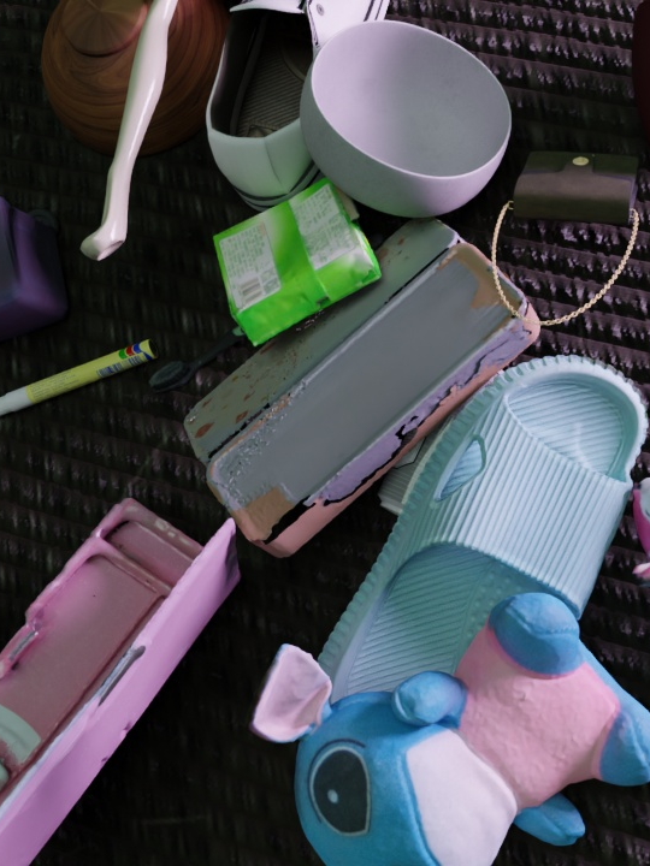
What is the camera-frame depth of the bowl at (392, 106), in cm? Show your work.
Edges: (299, 118), (511, 118)
Physical span across the view: about 13.6 cm
Span in the image = 511 - 299 = 212 px
Focal length: about 1100 px
Distance from the camera = focal length * physical span / span in the image = 1100 * 13.6 / 212 = 70.6 cm
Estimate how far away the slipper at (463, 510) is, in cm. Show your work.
Edges: (565, 356), (391, 691)
Physical span across the view: about 21.6 cm
Span in the image = sqrt((565 - 391)^2 + (691 - 356)^2) = 377 px
Distance from the camera = focal length * physical span / span in the image = 1100 * 21.6 / 377 = 63.0 cm
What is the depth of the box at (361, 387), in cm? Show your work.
Edges: (216, 499), (489, 261)
Physical span across the view: about 22.3 cm
Span in the image = sqrt((489 - 216)^2 + (499 - 261)^2) = 362 px
Distance from the camera = focal length * physical span / span in the image = 1100 * 22.3 / 362 = 67.8 cm
